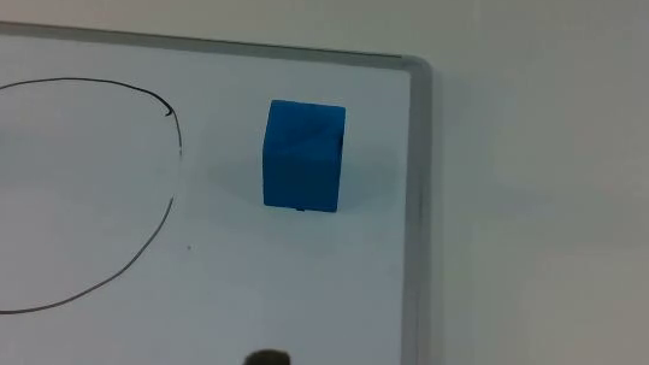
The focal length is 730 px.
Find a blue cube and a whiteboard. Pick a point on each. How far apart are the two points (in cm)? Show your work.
Blue cube: at (304, 133), depth ≈ 45.3 cm
Whiteboard: at (63, 172), depth ≈ 49.8 cm
Offset across the image ≈ 16.5 cm
Depth offset = 49.8 − 45.3 = 4.5 cm
Total distance = √(offset across the image² + depth offset²) = √(16.5² + 4.5²) = 17.1 cm
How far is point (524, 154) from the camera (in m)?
0.524
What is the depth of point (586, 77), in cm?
58.1
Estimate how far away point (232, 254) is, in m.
0.456
